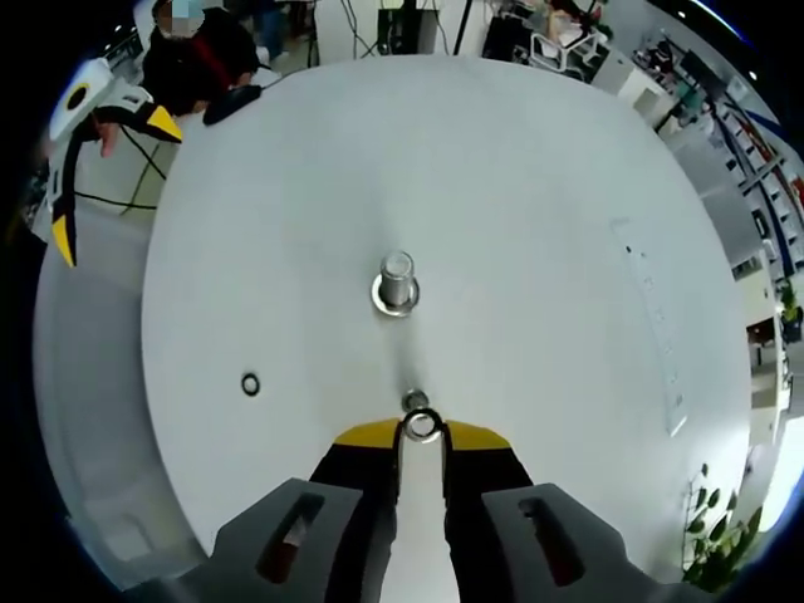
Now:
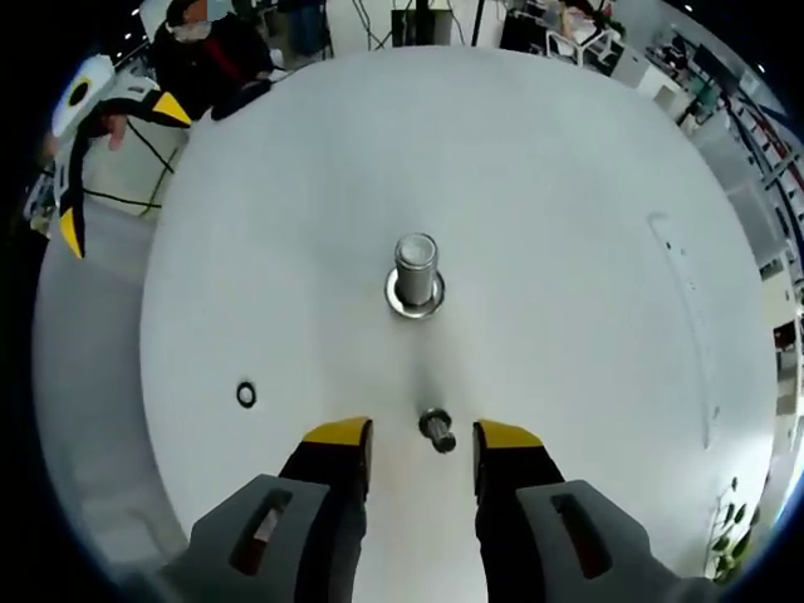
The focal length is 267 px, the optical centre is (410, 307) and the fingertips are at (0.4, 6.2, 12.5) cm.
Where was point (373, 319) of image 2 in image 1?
[360, 317]
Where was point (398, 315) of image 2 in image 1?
[381, 314]
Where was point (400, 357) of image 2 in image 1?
[382, 350]
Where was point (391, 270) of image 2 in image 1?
[375, 276]
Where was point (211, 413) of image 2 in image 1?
[216, 403]
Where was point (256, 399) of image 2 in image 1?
[260, 388]
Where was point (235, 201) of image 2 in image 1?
[230, 208]
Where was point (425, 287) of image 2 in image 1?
[404, 290]
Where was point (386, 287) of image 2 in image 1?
[371, 289]
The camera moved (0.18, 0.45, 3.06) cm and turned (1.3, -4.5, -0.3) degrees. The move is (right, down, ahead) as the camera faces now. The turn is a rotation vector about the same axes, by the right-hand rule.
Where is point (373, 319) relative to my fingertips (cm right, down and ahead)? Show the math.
In image 1: (360, 317)
Lens distortion: small
Corrected for the turn = (360, 317) rotated by (-1.3, 4.5, 0.3) degrees = (381, 323)
Parallax in x = 381 − 373 = 8 px, too small to triangulate
Depth by eye ≈ 17.2 cm
Right of the camera = (x − centre x) × depth / focal length = (373 − 410) × 17.2 / 267 = -2.4 cm
Down from the camera = (y − centre y) × depth / focal length = (319 − 307) × 17.2 / 267 = 0.8 cm
From the fingertips = (right, down, depth) − fingertips = (-2.4, 0.8, 17.2) − (0.4, 6.2, 12.5) = (-2.8, -5.4, 4.7) cm
Between the fingers? no
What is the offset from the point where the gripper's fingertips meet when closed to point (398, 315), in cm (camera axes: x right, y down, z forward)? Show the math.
In image 1: (381, 314)
Lens distortion: small
Corrected for the turn = (381, 314) rotated by (-1.3, 4.5, 0.3) degrees = (402, 320)
Parallax in y = 320 − 315 = 5 px, too small to triangulate
Depth by eye ≈ 17.2 cm
Right of the camera = (x − centre x) × depth / focal length = (398 − 410) × 17.2 / 267 = -0.8 cm
Down from the camera = (y − centre y) × depth / focal length = (315 − 307) × 17.2 / 267 = 0.5 cm
From the fingertips = (right, down, depth) − fingertips = (-0.8, 0.5, 17.2) − (0.4, 6.2, 12.5) = (-1.2, -5.7, 4.7) cm
Between the fingers? no
